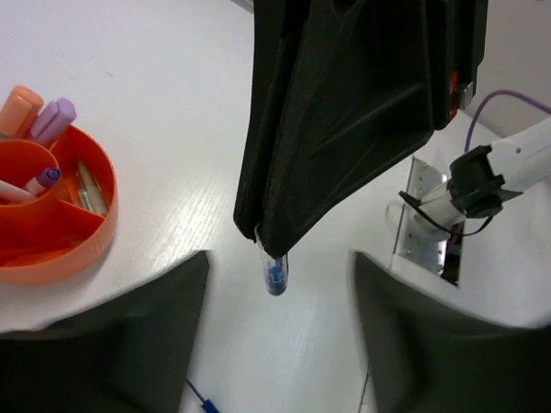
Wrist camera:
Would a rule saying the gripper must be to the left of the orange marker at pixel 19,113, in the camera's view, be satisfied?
no
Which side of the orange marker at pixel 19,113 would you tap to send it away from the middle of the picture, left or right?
right
